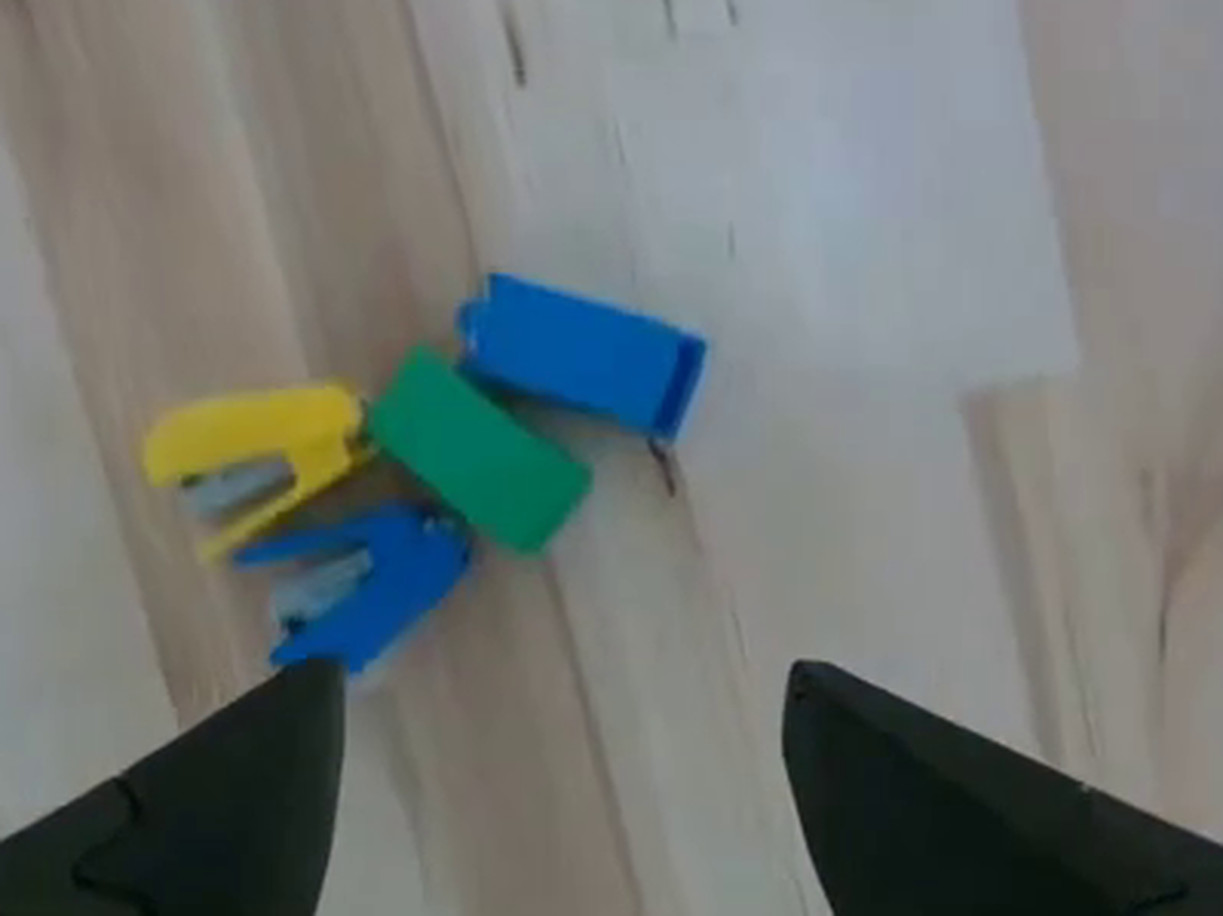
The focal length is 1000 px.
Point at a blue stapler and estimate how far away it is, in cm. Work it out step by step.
Location: (556, 344)
Edge pixels: (462, 313), (691, 392)
Size in the image = sqrt((691 - 462)^2 + (392 - 313)^2) = 242 px
Physical size ≈ 3.9 cm
Distance = focal length * physical size / size in the image = 1000 * 3.9 / 242 = 16.1 cm
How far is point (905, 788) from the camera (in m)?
0.08
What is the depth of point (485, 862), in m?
0.19
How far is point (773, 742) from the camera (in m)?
0.18
